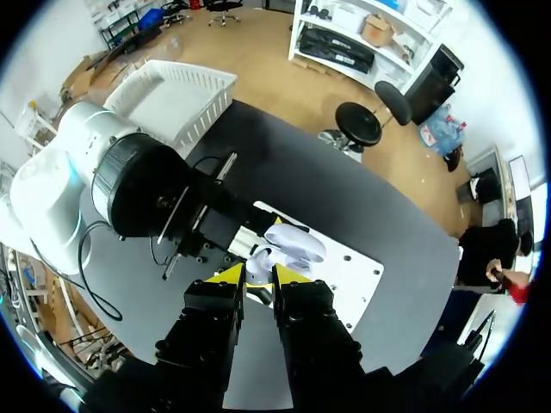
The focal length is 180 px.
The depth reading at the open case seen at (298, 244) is 12.5 cm.
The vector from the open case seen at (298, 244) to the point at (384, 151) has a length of 157.4 cm.
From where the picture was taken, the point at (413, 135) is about 134.6 cm away.
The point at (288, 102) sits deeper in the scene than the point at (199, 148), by 97.2 cm.
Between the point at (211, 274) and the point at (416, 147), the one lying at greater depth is the point at (416, 147).
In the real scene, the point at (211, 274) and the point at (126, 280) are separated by 20.6 cm, point to point.
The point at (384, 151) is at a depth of 126.7 cm.
